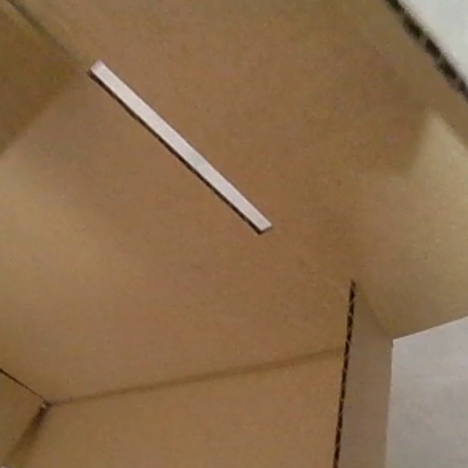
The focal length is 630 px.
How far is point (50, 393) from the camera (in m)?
0.38
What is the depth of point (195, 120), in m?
0.14
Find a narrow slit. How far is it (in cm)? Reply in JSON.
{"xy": [180, 148], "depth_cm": 15.1}
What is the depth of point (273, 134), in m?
0.14
